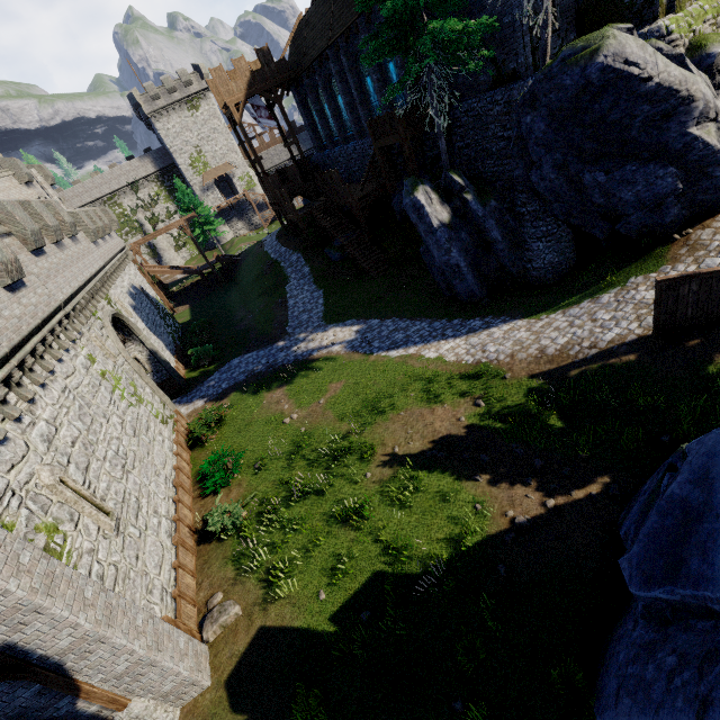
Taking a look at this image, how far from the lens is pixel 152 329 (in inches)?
1008

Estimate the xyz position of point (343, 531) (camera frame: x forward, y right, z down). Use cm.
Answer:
(1096, -50, 522)

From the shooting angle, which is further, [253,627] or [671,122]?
[671,122]

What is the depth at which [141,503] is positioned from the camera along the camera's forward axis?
38.8 ft

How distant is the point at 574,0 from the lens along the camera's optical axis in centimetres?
1439

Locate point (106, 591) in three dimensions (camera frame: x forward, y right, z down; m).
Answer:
(7.79, -5.49, 5.00)

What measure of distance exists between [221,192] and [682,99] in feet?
207

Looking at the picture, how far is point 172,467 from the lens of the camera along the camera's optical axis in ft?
50.9

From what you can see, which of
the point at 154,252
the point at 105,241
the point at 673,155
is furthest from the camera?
the point at 154,252

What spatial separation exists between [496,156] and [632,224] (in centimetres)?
716

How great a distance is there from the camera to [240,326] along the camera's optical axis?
2836 centimetres

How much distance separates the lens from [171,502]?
13680mm

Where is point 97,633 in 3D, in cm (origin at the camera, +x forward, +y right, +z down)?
(707, -516, 538)

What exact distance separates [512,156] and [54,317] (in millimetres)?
18668

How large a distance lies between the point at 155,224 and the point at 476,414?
6524 centimetres

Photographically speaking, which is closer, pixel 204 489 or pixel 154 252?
pixel 204 489

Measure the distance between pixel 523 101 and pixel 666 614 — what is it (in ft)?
48.3

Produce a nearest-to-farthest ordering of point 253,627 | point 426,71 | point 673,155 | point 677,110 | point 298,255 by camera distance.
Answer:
point 253,627 < point 677,110 < point 673,155 < point 426,71 < point 298,255

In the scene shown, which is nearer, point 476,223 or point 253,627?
point 253,627

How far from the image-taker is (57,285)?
14.4 metres

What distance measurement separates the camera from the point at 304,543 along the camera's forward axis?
36.6ft

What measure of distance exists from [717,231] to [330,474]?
15601 millimetres

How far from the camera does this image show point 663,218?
12.5 m
